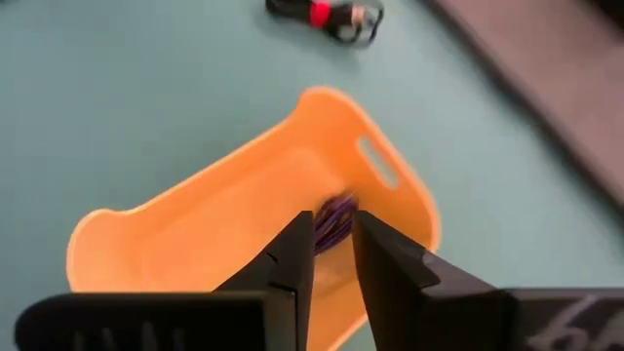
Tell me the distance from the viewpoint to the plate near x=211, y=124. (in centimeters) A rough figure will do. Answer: I can't see the plate here.
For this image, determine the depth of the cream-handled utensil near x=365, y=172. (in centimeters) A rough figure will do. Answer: I can't tell, because I don't see any cream-handled utensil.
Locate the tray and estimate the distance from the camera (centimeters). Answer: x=224, y=224, 26 centimeters
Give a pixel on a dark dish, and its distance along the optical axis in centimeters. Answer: I can't see the dark dish here.
